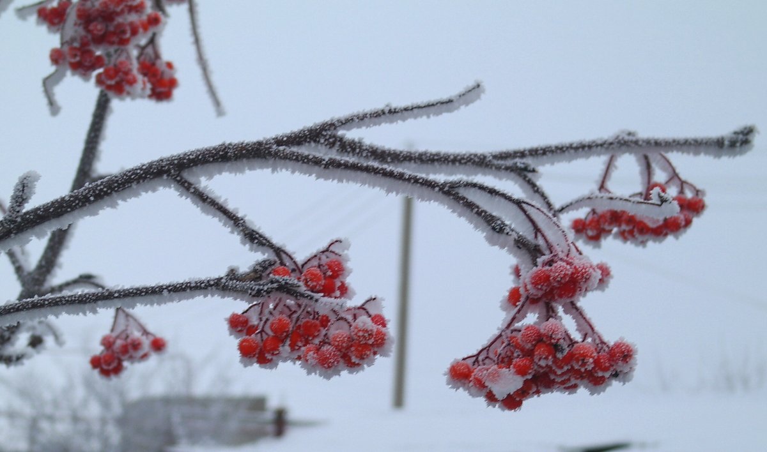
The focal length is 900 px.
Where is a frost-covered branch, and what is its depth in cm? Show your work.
Position in the image: (77, 184)
Endpoints: (28, 295), (108, 96)
Apparent span = √((108 − 28)² + (295 − 96)²) = 214 px
Actual span ≈ 12.9 cm
Distance from the camera = focal length × actual span / apparent span = 900 × 12.9 / 214 = 54.3 cm
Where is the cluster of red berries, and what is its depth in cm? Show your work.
Position in the image: (539, 364)
Endpoints: (447, 374), (634, 355)
Apparent span = √((634 − 447)² + (374 − 355)²) = 188 px
Actual span ≈ 7.5 cm
Distance from the camera = focal length × actual span / apparent span = 900 × 7.5 / 188 = 35.9 cm
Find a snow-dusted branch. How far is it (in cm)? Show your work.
Position in the image: (633, 145)
Endpoints: (491, 154), (751, 141)
Apparent span = √((751 − 491)² + (154 − 141)²) = 260 px
Actual span ≈ 12.5 cm
Distance from the camera = focal length × actual span / apparent span = 900 × 12.5 / 260 = 43.3 cm
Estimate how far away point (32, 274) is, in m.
0.53
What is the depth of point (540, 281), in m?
0.35
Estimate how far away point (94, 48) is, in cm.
57.7
